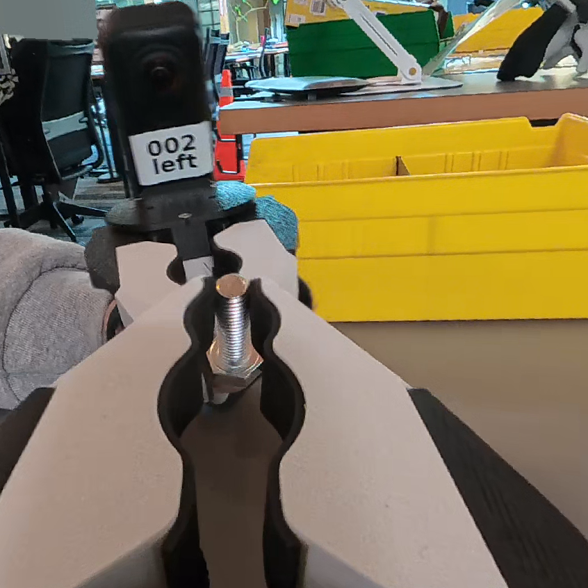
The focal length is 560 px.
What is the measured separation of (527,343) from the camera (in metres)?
0.370

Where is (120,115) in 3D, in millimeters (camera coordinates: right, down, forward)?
(-82, -84, 261)

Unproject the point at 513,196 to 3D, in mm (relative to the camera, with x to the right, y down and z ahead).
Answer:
(127, -56, 349)

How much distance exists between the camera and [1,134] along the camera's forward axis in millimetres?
2490

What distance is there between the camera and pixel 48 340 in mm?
309

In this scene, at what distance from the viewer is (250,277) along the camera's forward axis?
0.668 feet

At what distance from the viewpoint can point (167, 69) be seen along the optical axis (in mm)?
253

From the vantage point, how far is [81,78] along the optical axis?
2677 mm

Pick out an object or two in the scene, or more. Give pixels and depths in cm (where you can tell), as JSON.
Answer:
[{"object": "bolt", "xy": [229, 317], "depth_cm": 14.3}, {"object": "yellow bin", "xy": [470, 234], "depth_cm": 36.3}, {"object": "silver hex nut", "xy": [236, 376]}]

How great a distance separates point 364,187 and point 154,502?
0.981ft

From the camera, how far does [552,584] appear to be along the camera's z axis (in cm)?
6.7

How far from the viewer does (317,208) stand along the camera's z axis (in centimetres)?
35.9
